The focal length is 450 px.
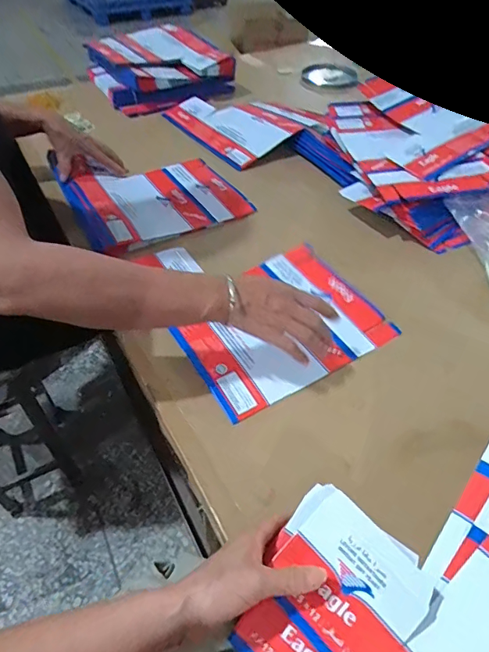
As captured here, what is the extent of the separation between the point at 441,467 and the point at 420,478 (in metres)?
0.030

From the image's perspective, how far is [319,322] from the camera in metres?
0.551

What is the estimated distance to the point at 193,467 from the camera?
517 mm

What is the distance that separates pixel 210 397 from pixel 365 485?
21.6cm

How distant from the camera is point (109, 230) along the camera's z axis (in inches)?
30.68

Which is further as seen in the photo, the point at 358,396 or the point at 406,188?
the point at 406,188

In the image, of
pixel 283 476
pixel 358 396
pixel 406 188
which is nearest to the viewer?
pixel 283 476

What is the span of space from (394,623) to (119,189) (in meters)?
0.834

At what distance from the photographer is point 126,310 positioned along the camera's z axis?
46.8 cm

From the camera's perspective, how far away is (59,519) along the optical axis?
1148 millimetres

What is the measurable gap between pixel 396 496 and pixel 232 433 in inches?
8.00

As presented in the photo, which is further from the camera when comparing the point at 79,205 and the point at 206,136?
the point at 206,136

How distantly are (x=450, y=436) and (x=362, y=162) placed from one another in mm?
530

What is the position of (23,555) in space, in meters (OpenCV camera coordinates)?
(-0.539, 0.560, 1.088)

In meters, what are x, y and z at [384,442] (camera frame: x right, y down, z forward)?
(0.174, 0.144, 0.554)

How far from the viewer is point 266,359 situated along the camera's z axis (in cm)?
62.4

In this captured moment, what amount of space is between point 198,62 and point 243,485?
116.2cm

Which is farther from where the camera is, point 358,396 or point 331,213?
point 331,213

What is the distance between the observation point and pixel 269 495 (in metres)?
0.498

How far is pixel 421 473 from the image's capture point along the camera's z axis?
0.528 m

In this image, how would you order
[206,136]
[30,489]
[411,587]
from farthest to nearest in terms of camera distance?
[30,489], [206,136], [411,587]

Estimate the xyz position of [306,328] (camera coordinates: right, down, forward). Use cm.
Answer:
(7.6, 0.3, 54.3)

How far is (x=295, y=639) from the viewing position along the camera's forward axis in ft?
1.230
